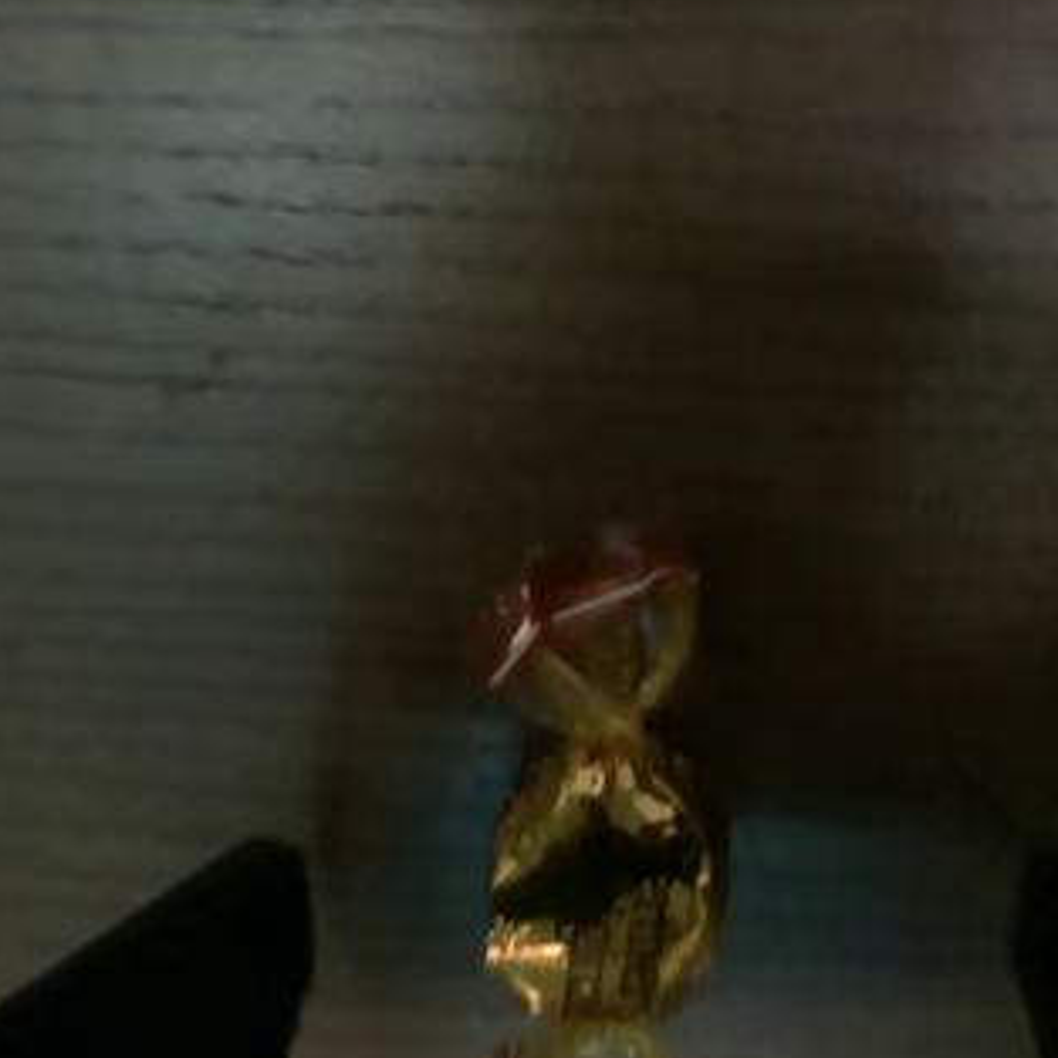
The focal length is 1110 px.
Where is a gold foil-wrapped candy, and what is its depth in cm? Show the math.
Position in the image: (610, 877)
Edge pixels: (505, 818), (711, 818)
Apparent size = 711 − 505 = 206 px
Real size ≈ 1.6 cm
Depth = focal length × real size ÷ apparent size = 1110 × 1.6 ÷ 206 = 8.6 cm
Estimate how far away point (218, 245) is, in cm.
8.7
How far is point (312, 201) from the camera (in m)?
0.086
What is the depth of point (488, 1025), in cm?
10.8
